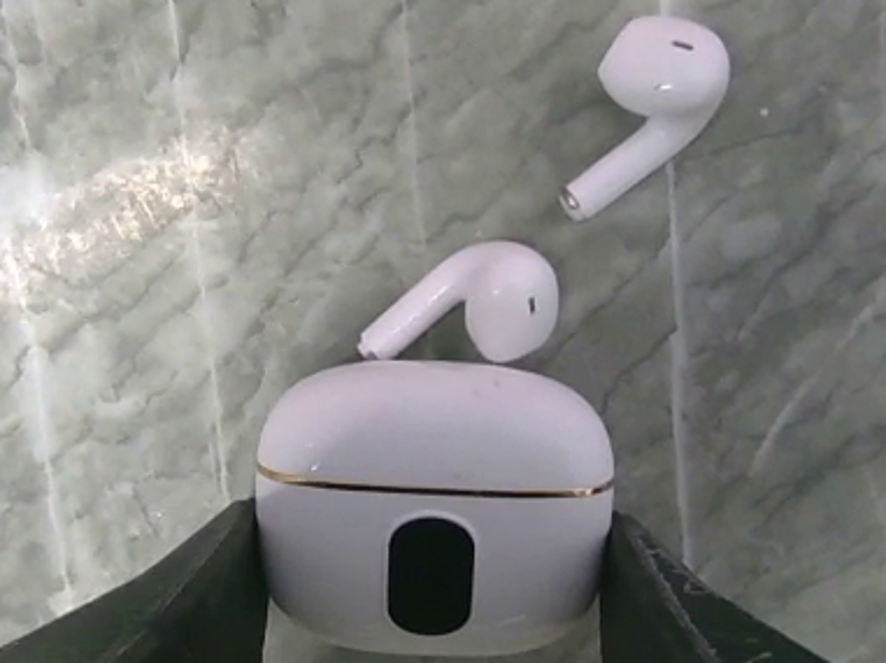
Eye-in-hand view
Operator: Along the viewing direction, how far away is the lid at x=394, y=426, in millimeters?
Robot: 127 millimeters
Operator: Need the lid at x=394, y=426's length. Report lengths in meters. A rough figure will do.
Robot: 0.05 meters
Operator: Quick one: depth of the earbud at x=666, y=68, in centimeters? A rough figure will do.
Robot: 13 centimeters
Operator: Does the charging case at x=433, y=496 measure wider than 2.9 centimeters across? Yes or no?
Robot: Yes
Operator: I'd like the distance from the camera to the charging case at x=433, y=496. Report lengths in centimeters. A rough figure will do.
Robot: 13 centimeters
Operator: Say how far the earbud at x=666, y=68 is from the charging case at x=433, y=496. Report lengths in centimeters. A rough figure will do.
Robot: 7 centimeters
